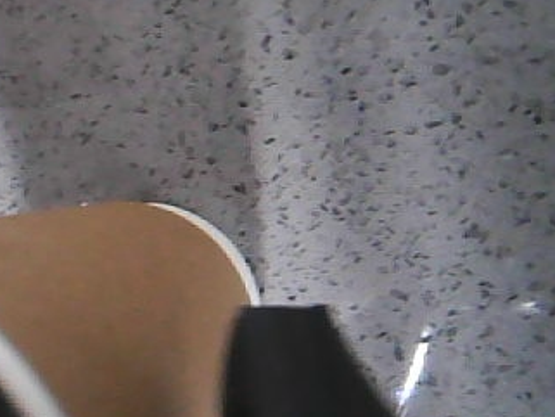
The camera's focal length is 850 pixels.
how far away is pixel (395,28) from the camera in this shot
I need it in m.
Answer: 0.198 metres
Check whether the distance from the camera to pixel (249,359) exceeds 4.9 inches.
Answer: no
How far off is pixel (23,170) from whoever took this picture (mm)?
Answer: 228 millimetres
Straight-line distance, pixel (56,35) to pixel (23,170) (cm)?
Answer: 3.8 centimetres
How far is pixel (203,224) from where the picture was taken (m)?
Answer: 0.213 metres
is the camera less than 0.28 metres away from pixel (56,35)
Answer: yes
